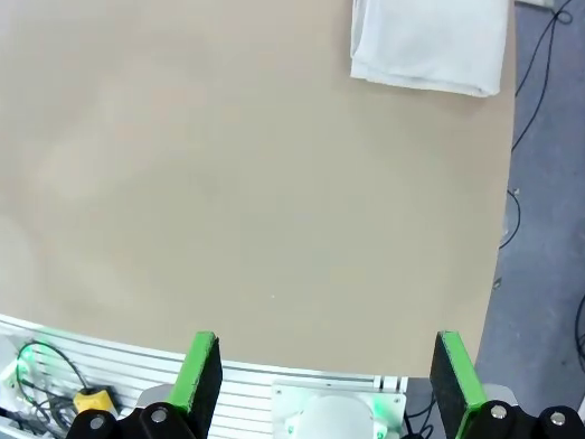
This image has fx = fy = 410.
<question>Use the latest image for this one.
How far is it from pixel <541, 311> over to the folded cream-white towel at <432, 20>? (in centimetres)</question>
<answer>Just about 138.5 cm.</answer>
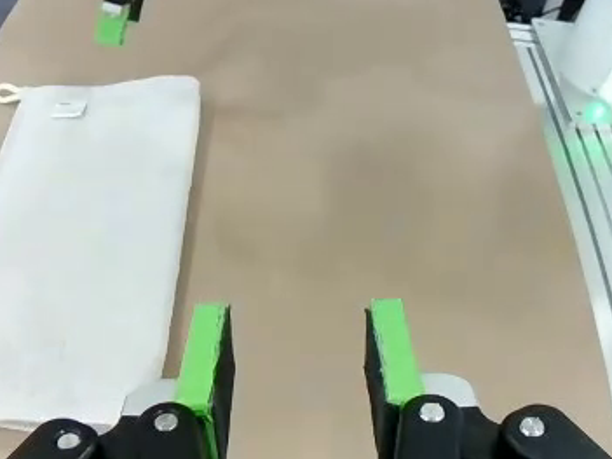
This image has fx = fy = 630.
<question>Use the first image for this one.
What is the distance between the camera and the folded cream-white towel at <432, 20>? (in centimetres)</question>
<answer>It's about 37.2 cm away.</answer>
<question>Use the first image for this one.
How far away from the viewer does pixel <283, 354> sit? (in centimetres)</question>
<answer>Its depth is about 51.9 cm.</answer>
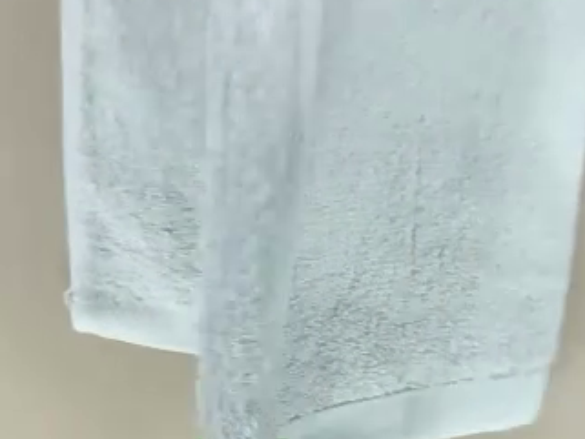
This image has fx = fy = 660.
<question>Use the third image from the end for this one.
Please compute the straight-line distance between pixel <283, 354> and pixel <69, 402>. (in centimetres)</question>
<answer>Close to 61.6 cm.</answer>
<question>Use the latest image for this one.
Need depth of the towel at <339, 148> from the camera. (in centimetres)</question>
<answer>I'd say 19.4 cm.</answer>
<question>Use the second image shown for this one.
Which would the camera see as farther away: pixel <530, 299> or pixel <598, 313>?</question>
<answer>Pixel <598, 313> is more distant.</answer>
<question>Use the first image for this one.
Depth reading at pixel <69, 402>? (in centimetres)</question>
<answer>77.4 cm from the camera.</answer>
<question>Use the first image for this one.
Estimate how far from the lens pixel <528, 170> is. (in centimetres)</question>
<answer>About 124.6 cm.</answer>
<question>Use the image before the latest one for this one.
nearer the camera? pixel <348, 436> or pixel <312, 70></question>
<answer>It's pixel <348, 436>.</answer>
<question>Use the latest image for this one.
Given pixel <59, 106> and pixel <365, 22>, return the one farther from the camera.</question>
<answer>pixel <59, 106></answer>
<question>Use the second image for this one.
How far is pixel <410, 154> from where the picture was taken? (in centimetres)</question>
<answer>I'd estimate 56.6 cm.</answer>
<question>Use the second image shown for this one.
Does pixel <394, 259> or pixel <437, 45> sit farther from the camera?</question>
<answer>Pixel <437, 45> is further.</answer>
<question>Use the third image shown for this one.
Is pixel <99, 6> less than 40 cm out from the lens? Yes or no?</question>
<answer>yes</answer>
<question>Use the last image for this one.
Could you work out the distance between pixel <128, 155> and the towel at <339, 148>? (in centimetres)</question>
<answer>roughly 7.0 cm</answer>
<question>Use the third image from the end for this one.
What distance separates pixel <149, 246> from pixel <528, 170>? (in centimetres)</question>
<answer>~126.3 cm</answer>
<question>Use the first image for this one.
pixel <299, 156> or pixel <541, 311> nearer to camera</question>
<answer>Pixel <299, 156> is nearer.</answer>
